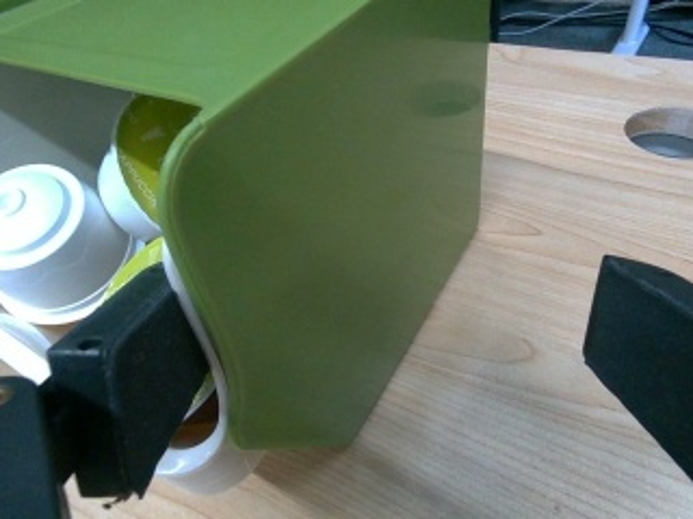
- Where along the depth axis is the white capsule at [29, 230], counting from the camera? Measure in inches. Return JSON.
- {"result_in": 5.5}
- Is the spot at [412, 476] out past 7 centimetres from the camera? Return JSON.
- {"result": true}
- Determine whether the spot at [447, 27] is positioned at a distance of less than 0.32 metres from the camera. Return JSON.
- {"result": true}
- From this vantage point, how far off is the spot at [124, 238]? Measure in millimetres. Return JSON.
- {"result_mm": 161}
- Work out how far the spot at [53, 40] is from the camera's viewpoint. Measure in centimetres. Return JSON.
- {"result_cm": 9.6}
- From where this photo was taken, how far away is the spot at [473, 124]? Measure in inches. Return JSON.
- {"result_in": 6.9}
